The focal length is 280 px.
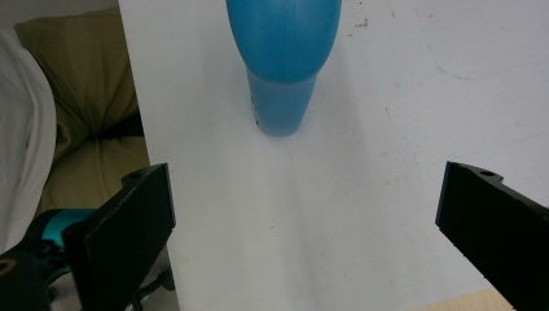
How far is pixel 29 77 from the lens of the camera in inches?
14.86

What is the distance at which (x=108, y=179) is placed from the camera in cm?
39.0

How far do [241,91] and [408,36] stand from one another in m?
0.182

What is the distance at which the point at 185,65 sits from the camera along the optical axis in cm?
28.7

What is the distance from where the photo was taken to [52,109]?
1.255 ft

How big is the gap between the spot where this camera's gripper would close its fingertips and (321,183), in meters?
0.165

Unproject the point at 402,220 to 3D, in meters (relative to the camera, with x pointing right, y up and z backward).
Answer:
(0.122, -0.062, -0.266)

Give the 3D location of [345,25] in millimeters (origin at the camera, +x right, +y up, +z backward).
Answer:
(74, 135, -292)

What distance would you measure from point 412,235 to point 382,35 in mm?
202

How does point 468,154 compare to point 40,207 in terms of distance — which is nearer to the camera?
point 468,154

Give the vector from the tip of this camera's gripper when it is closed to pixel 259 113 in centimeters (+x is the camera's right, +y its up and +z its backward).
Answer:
(-2.0, 3.8, -10.3)

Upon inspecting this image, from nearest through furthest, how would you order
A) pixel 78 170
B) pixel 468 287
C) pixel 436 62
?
pixel 468 287
pixel 436 62
pixel 78 170

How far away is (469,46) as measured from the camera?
289 millimetres

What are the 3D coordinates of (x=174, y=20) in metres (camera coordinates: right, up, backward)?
(-0.105, 0.142, -0.294)

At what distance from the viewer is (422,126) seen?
0.913ft

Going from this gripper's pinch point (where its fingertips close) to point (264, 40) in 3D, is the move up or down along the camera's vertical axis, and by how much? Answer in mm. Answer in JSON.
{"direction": "up", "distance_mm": 56}

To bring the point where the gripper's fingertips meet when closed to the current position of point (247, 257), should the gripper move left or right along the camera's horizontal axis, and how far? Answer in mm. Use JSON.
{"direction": "left", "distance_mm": 33}

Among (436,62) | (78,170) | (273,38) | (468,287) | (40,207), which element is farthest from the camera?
(78,170)

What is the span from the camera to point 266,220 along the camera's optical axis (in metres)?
0.267

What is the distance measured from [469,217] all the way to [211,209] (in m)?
0.222

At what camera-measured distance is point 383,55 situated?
0.944 ft

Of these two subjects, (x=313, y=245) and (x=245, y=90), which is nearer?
(x=313, y=245)

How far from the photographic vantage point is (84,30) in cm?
42.4

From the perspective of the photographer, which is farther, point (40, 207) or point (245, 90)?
point (40, 207)

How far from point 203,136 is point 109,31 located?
0.291 m

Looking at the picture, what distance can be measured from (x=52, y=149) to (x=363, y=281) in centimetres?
40.7

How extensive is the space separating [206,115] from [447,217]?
0.234 meters
